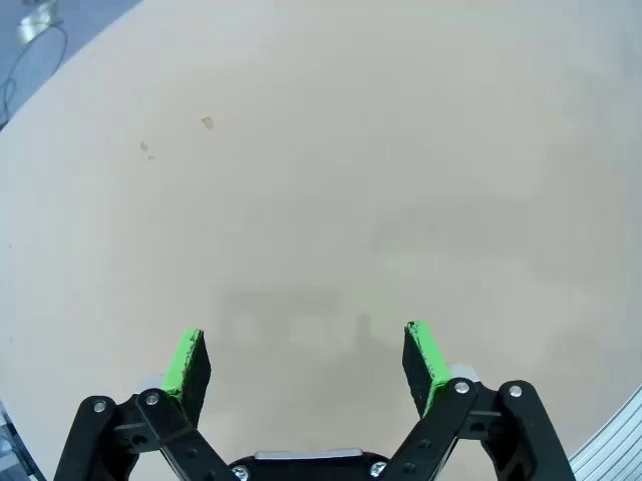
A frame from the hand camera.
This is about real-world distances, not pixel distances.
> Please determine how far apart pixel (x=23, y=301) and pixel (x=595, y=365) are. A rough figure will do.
about 53cm
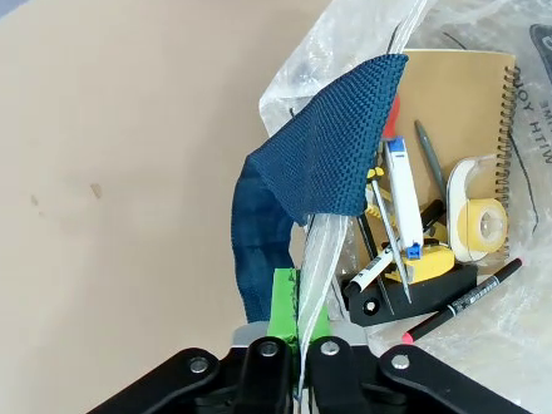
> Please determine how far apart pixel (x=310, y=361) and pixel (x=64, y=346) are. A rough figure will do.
about 33cm
